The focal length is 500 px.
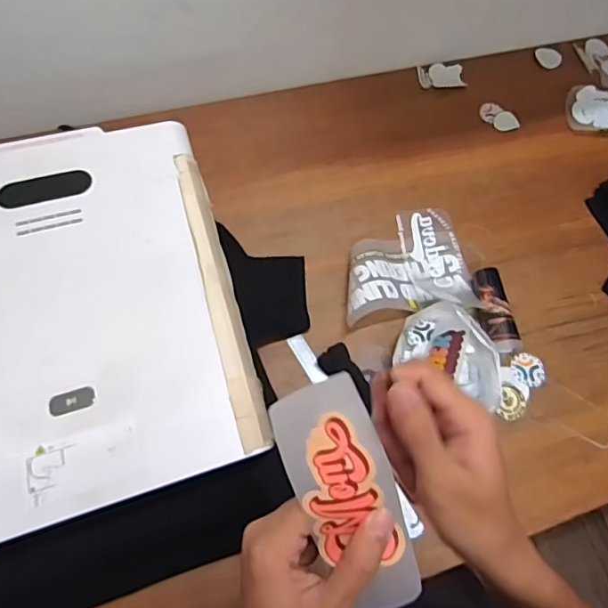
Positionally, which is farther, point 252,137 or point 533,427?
point 252,137

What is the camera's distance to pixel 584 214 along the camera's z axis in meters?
0.958

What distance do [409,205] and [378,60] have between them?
0.407 metres

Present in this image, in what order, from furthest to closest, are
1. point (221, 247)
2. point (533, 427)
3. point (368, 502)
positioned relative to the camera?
point (533, 427)
point (221, 247)
point (368, 502)

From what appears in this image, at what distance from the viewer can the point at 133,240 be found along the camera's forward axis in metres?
0.695

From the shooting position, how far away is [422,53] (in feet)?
3.606

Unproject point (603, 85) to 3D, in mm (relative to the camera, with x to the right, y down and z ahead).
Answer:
(681, -498, 1079)

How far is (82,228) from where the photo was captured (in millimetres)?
689

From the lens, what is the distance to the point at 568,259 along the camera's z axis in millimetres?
920

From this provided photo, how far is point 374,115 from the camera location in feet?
3.291

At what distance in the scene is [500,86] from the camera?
1.071 m

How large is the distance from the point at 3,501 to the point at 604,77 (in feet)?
4.420

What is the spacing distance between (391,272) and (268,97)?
1.699ft

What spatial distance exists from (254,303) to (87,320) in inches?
10.27

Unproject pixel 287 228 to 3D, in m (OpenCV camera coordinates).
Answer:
(-0.027, -0.139, 0.895)

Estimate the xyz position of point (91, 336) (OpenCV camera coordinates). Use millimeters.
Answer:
(-259, 36, 635)

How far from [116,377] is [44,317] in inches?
4.84

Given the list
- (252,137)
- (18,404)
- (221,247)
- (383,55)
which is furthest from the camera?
(383,55)

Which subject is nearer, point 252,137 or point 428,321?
point 428,321

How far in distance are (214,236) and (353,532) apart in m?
0.490

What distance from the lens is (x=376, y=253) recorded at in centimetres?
85.1

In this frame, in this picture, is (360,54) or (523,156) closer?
(523,156)

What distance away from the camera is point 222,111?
1.070 metres
